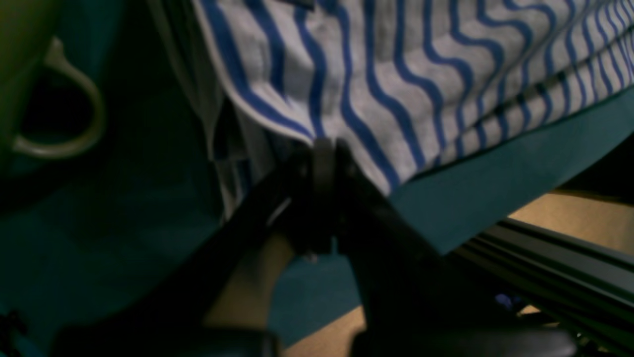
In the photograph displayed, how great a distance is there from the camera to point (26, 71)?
0.104 metres

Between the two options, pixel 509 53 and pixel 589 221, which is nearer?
pixel 509 53

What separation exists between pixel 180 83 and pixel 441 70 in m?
0.146

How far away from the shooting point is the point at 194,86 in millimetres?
135

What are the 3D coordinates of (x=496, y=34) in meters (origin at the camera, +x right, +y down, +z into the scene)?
(0.106, -0.089, 0.162)

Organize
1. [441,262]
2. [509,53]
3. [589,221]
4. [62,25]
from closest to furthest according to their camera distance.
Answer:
1. [441,262]
2. [62,25]
3. [509,53]
4. [589,221]

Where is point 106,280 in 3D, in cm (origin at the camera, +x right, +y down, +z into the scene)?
(-11.9, 5.5, 14.7)

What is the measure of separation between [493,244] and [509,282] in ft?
0.128

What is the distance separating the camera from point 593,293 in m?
0.212

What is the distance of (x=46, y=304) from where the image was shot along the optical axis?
142mm

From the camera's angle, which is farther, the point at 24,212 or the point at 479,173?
the point at 479,173

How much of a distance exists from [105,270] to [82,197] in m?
0.042

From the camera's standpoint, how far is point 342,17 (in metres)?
0.136

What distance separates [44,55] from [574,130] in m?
0.329

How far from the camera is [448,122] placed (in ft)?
0.562

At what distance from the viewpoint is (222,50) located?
10.5 centimetres

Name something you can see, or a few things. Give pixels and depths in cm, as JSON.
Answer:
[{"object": "mug", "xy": [60, 104], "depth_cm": 12.8}, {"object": "teal tablecloth", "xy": [485, 184], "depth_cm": 19.5}, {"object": "T-shirt", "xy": [396, 74], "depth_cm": 15.5}]

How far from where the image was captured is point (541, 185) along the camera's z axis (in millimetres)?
208
